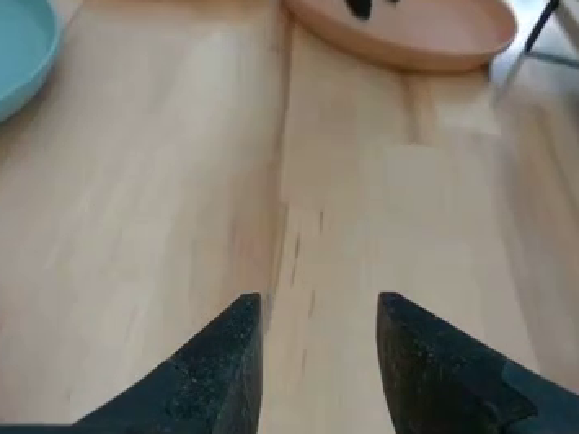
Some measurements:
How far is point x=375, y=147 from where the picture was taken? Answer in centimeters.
Roughly 28.8 cm.
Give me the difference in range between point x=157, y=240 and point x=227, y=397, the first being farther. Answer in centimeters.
Roughly 14.9 cm.
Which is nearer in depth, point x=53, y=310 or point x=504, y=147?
Point x=53, y=310.
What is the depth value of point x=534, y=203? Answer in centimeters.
Roughly 28.3 cm.
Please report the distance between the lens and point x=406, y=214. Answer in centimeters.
Roughly 25.6 cm.
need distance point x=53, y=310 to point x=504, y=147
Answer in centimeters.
Roughly 25.8 cm.
